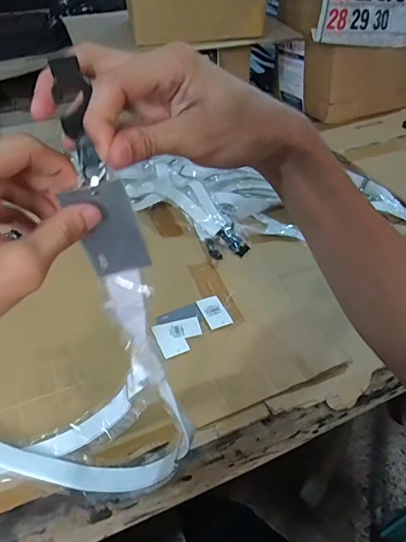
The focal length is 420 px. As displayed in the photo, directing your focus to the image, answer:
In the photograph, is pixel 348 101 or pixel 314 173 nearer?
pixel 314 173

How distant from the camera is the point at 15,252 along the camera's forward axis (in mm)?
191

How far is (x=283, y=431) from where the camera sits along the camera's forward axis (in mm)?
570

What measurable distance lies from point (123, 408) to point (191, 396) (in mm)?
144

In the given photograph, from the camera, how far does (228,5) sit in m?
1.079

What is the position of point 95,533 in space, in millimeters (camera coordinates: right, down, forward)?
(-127, 309, 494)

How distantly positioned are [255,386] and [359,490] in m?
0.935

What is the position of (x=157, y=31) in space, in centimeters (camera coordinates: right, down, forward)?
(-11.8, -62.0, 108.5)

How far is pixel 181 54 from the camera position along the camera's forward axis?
0.223 meters

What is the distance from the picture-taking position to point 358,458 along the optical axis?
1324 millimetres

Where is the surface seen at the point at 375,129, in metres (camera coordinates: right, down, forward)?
(0.517, -0.425, 1.257)

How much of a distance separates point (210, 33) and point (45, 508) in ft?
3.697

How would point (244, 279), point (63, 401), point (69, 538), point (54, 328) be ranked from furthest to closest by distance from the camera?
1. point (244, 279)
2. point (54, 328)
3. point (63, 401)
4. point (69, 538)

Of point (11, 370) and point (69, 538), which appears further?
point (11, 370)

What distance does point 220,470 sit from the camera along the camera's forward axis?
1.785ft

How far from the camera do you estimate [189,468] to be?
530mm

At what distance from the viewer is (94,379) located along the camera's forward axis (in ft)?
2.000

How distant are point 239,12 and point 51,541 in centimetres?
118.6

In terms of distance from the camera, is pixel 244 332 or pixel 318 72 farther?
pixel 318 72

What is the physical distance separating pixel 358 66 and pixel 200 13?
0.470m

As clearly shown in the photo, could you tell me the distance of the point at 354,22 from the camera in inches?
41.86

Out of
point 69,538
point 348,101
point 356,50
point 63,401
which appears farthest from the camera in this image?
point 348,101

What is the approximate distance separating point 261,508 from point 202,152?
1.282 m
